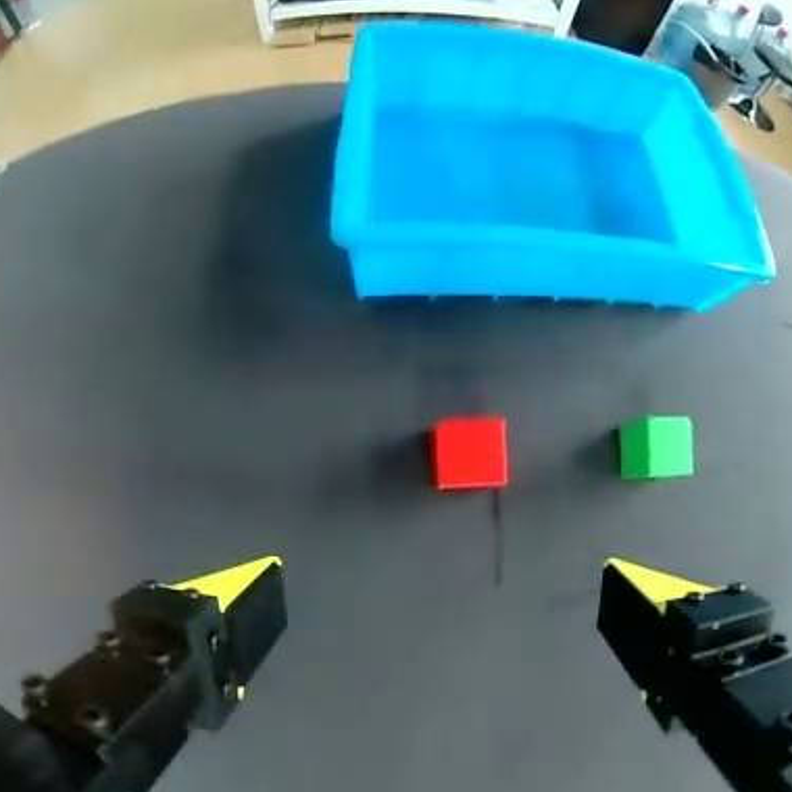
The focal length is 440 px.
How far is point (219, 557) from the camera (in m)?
0.194
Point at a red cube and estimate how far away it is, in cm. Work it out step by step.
Pixel: (469, 442)
Opposite edges: (434, 453), (505, 453)
Size in pixels = 505 - 434 = 71 px
True size: about 3.1 cm
Depth = focal length * true size / size in pixels = 440 * 3.1 / 71 = 19.2 cm
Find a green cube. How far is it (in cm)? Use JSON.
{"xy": [655, 442], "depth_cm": 19.5}
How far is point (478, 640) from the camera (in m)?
0.199
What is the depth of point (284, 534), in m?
0.200
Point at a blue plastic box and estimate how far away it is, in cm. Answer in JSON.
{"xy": [515, 161], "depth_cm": 25.0}
